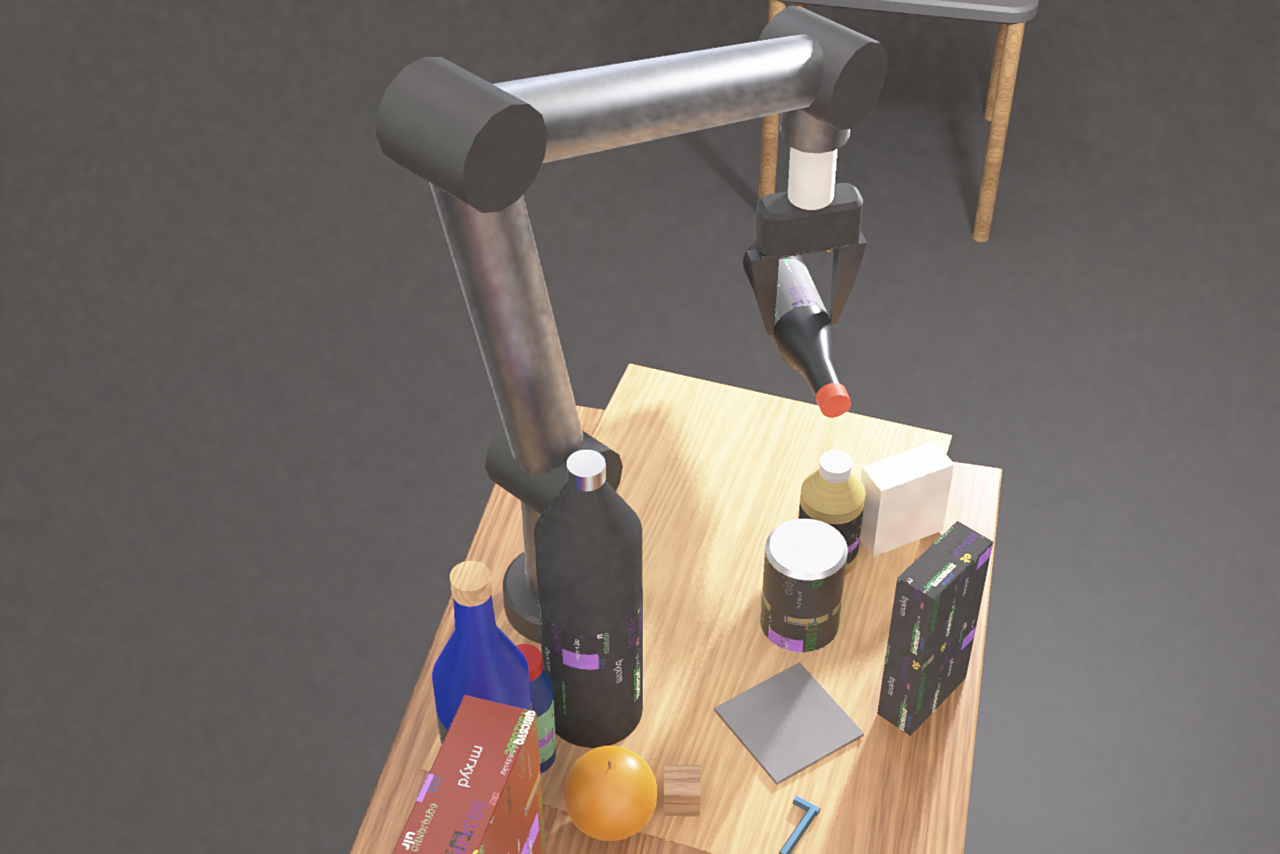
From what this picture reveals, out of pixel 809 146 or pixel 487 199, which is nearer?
pixel 487 199

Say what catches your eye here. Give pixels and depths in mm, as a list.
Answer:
- bottle (591, 606): 1422 mm

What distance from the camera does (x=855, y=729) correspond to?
1563mm

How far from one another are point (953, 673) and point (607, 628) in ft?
1.108

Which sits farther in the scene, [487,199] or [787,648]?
[787,648]

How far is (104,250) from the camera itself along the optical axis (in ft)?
10.039

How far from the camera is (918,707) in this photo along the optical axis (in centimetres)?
154.2

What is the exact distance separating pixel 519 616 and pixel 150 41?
7.624 ft

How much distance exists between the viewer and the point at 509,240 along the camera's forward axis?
1.291 metres

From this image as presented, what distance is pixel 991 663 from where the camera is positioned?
2.396m

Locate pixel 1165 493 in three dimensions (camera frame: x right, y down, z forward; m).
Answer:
(0.785, 0.099, 2.629)

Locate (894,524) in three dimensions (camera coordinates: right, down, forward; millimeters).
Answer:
(246, 94, 1698)

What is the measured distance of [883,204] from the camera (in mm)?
3151

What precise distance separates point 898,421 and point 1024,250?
0.505 m

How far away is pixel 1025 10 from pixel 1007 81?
0.129 metres

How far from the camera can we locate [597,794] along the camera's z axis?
1.441 m

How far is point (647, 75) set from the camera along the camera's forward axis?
53.18 inches

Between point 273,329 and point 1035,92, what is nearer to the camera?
point 273,329
